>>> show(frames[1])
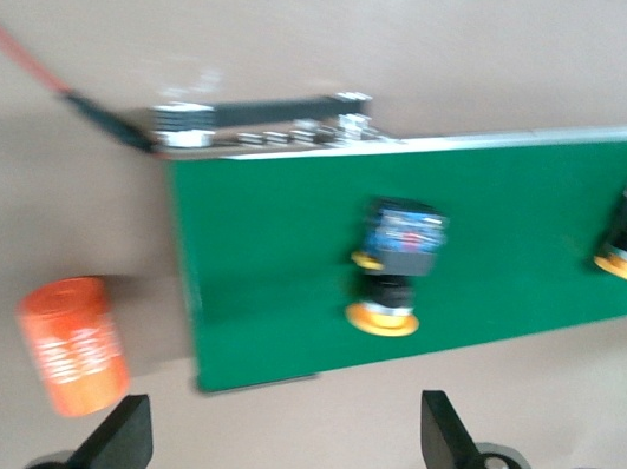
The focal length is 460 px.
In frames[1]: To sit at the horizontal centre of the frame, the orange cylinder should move right.
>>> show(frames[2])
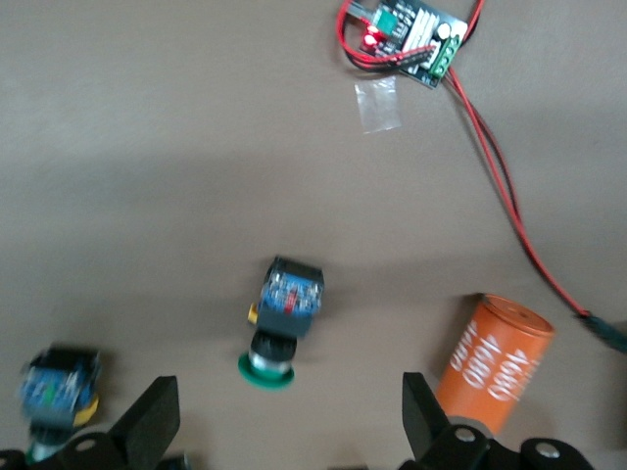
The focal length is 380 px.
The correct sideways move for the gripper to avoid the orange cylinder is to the left.
